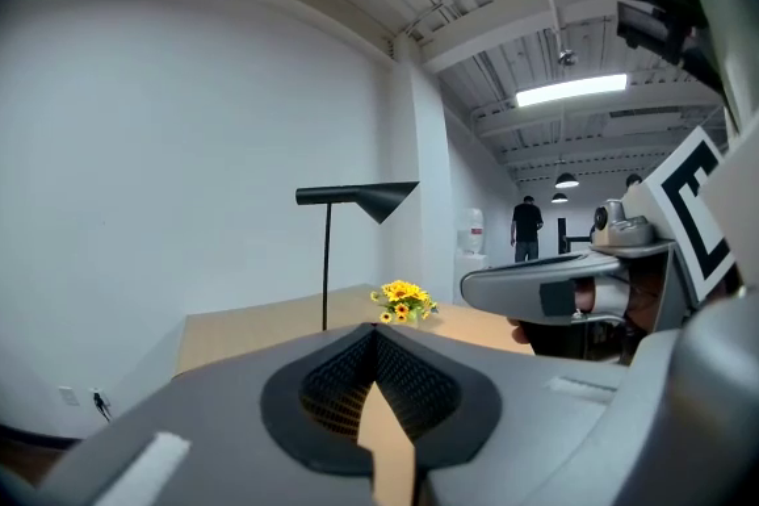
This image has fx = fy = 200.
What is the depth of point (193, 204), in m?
0.646
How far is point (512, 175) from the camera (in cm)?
419.8
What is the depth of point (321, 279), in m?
1.026
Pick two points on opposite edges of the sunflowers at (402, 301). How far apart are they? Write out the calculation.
True span ≈ 19.7 cm
Endpoints: (373, 301), (433, 301)
Span in the image = 433 − 373 = 60 px
